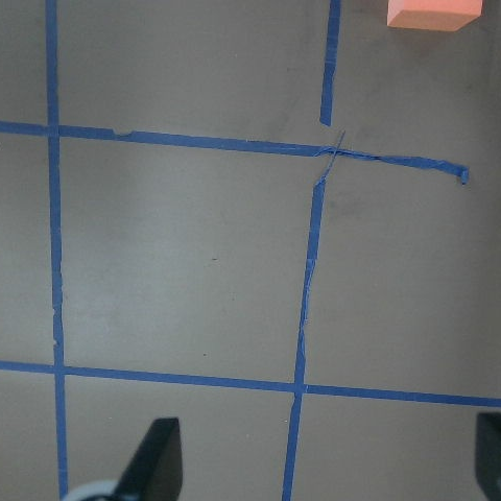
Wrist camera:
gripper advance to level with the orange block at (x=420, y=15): 23.5 centimeters
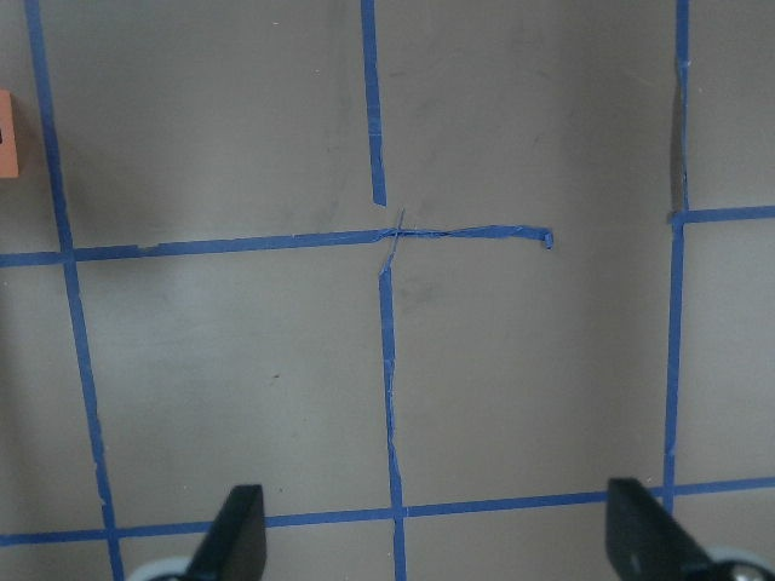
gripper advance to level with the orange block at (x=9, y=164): 26.6 centimeters
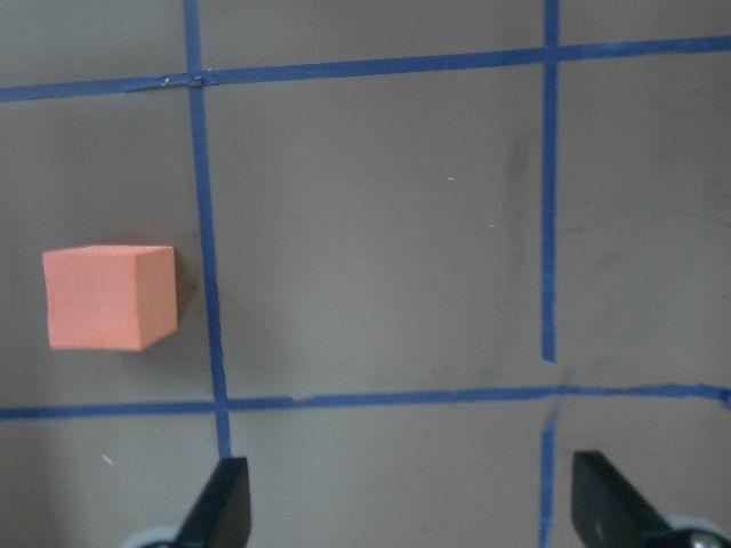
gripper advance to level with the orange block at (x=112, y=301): 17.1 centimeters
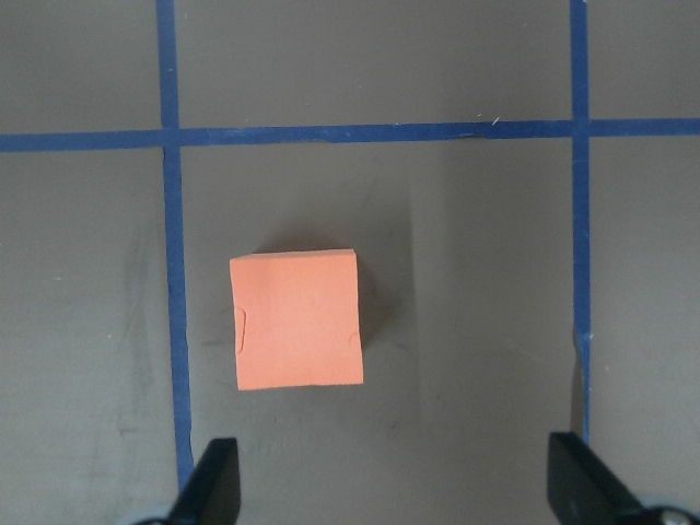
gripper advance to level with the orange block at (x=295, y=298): 8.1 centimeters
